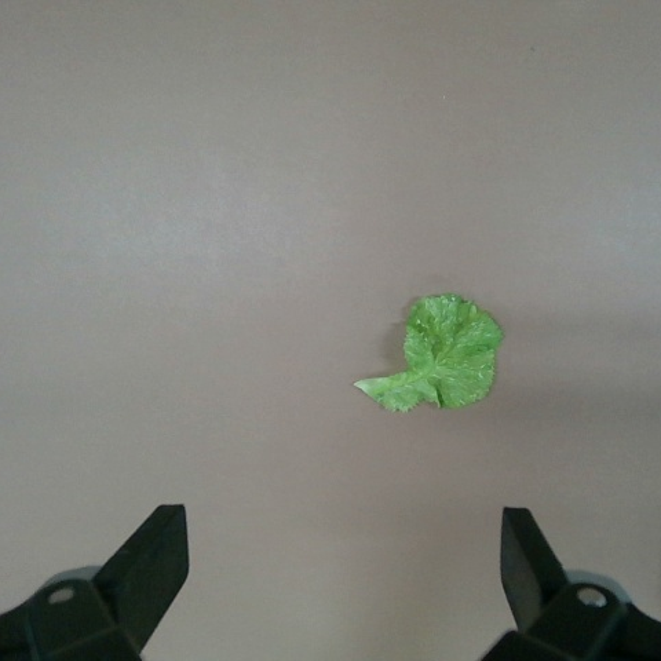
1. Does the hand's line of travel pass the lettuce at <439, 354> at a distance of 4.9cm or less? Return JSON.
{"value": false}
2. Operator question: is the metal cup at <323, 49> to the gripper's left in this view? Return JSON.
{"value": null}
